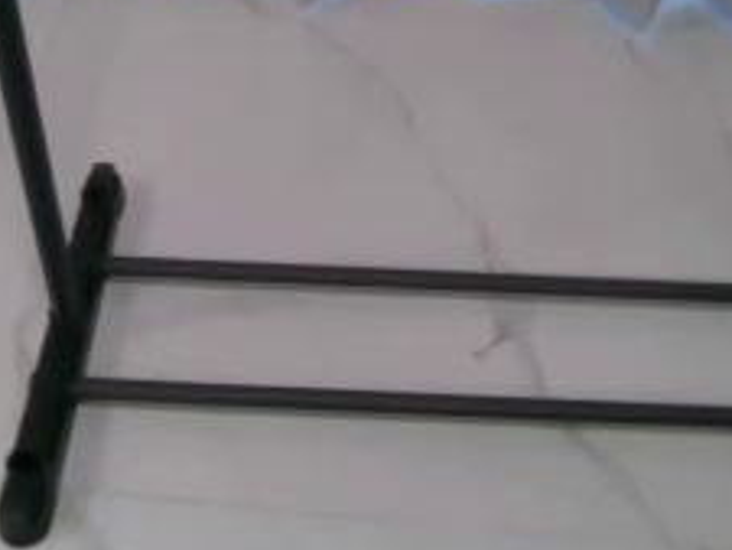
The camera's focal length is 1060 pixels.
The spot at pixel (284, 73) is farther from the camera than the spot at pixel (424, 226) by 165 mm.
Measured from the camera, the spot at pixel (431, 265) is 1040 mm away.
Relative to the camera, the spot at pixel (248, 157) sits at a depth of 1126 mm.
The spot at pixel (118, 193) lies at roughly 1046 mm from the camera.
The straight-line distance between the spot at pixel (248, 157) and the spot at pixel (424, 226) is 206 mm.
